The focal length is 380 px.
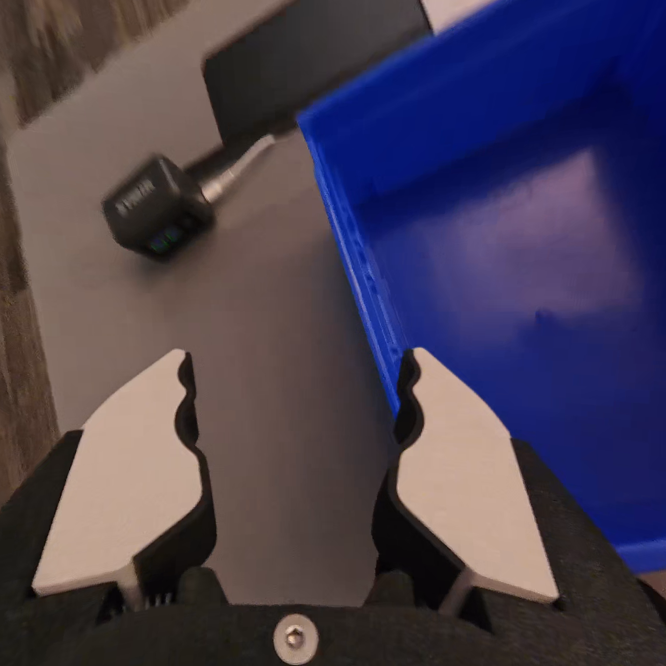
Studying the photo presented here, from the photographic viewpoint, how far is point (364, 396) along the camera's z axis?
11.71 inches

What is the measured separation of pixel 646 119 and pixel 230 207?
1.007ft

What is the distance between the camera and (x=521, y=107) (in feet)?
0.925

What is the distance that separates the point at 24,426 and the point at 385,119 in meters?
1.694

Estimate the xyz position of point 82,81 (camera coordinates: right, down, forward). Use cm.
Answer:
(-96.0, -94.7, 147.2)

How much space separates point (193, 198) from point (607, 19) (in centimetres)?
28.4

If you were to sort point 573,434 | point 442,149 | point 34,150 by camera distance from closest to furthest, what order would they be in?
point 573,434
point 442,149
point 34,150

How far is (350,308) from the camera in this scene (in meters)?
0.312

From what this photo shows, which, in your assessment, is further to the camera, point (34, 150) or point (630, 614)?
point (34, 150)

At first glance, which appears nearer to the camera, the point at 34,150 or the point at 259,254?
the point at 259,254

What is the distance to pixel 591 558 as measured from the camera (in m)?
0.064

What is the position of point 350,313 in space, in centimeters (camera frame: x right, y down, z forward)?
(1.3, -1.3, 31.1)

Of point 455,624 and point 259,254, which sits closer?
point 455,624

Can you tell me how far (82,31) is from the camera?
1507 millimetres

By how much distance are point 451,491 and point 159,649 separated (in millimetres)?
56

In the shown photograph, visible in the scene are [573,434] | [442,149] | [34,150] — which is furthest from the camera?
[34,150]

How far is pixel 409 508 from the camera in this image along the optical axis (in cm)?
6.9

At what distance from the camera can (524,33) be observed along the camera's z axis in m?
0.230

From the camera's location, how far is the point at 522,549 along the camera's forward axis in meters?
0.064

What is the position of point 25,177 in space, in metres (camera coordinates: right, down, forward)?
(-0.362, -0.180, 0.434)

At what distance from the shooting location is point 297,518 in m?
0.294

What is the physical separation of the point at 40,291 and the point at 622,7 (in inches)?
20.68

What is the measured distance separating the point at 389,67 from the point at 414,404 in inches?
7.88
